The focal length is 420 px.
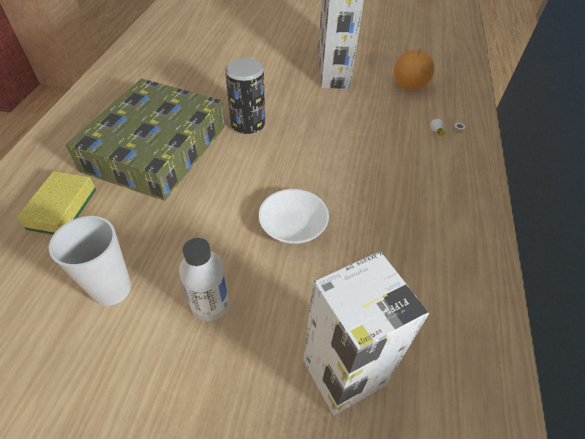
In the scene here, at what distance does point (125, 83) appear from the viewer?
0.890 meters

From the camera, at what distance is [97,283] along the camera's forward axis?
0.510 meters

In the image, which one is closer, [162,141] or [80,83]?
[162,141]

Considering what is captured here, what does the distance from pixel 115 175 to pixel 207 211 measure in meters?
0.163

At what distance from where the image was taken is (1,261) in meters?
0.603

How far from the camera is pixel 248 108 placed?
746 millimetres

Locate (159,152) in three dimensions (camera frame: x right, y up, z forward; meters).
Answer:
(-0.210, 0.106, 0.666)

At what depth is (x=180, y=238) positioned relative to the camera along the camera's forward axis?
2.090 feet

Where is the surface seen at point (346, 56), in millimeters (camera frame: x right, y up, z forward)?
(107, 325, 843)

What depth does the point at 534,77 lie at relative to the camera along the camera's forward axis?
1275mm

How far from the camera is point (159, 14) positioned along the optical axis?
3.570 feet

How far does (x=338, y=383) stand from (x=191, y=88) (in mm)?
691

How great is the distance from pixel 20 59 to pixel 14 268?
5.750ft

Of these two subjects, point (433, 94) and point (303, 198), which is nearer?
point (303, 198)

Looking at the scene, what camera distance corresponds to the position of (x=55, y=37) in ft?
6.021

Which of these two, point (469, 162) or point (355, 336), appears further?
point (469, 162)

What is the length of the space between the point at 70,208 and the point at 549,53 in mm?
1288
